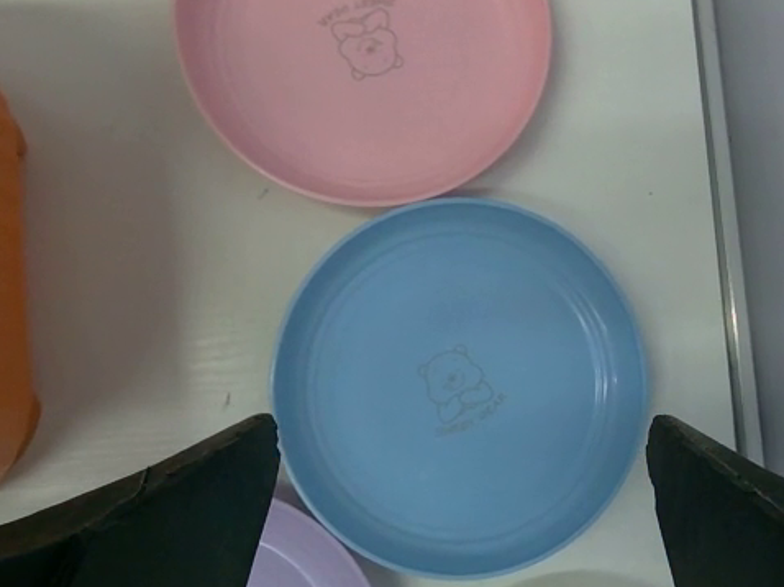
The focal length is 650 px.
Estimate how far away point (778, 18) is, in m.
0.388
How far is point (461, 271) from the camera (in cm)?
35.8
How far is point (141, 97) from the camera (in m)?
0.341
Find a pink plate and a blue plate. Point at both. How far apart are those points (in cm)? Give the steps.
Pink plate: pixel (368, 81), depth ≈ 35.8 cm
Blue plate: pixel (460, 381), depth ≈ 35.8 cm
Gap in the image plane ≈ 17.5 cm
Depth gap = 35.8 − 35.8 = 0.0 cm
Total distance = √(gap in the image plane² + depth gap²) = √(17.5² + 0.0²) = 17.5 cm
